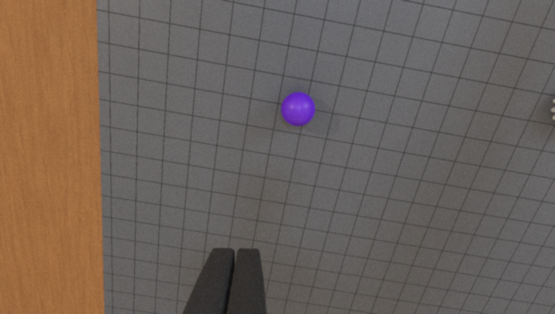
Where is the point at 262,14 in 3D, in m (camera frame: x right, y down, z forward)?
(-0.011, -0.106, 0.248)

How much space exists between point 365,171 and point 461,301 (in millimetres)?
187

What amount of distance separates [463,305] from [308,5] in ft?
1.09

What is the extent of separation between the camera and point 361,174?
0.968 ft

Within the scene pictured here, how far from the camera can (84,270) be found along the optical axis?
1.54 meters

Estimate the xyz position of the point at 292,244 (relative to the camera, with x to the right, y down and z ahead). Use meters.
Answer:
(0.014, 0.085, 0.324)

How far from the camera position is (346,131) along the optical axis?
0.920ft

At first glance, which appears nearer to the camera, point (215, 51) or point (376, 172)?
point (215, 51)

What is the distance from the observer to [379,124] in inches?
10.92

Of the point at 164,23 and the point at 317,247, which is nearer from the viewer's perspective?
the point at 164,23

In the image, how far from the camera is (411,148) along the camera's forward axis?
285 millimetres

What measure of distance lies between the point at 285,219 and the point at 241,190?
50mm

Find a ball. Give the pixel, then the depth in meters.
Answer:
[298,108], 0.247 meters

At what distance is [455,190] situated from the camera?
29.9 cm

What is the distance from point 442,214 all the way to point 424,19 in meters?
0.17

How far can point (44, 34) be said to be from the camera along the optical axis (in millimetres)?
1153

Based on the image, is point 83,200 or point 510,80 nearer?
point 510,80

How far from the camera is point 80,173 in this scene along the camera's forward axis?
4.430 ft
